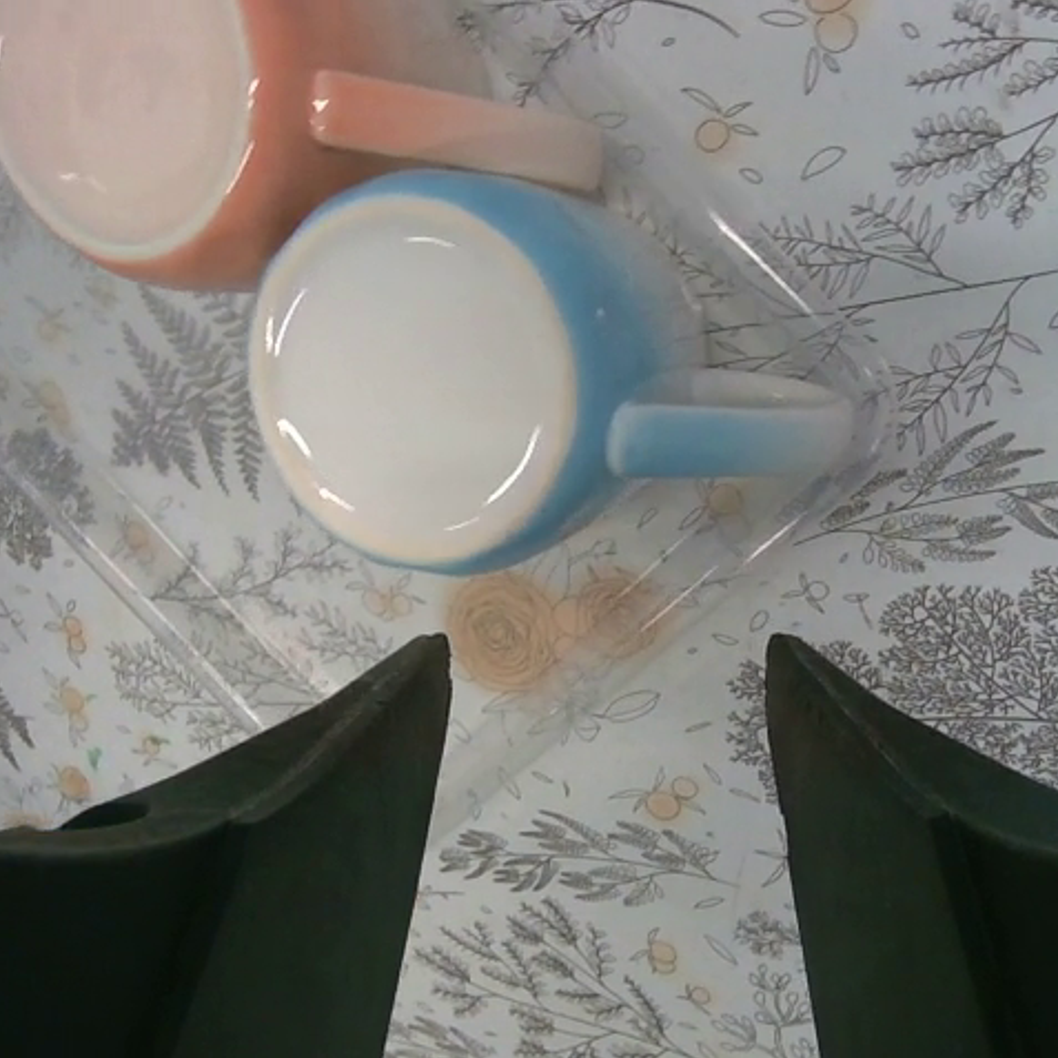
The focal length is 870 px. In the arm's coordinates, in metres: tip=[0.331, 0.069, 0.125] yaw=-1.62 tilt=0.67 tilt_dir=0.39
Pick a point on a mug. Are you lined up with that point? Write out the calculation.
Mug: pixel (171, 131)
Spot straight below the gripper: (734, 506)
Error right in the picture ≈ -0.098 m
Error up in the picture ≈ 0.090 m
Picture right, in the arm's axes = (cos(yaw), sin(yaw)) = (cos(-1.62), sin(-1.62)) = (-0.049, -0.999)
Picture up, in the arm's axes = (-sin(yaw), cos(yaw)) = (0.999, -0.049)
Move = error right × picture right + error up × picture up = -0.098 × (-0.049, -0.999) + 0.090 × (0.999, -0.049) = (0.095, 0.093) m
Goal = tip + move = (0.331, 0.069) + (0.095, 0.093) = (0.426, 0.162) m
Distance to move = √(0.095² + 0.093²) = 0.133 m
Lined up (within 0.02 m)? 0.133 ≥ 0.02, so no
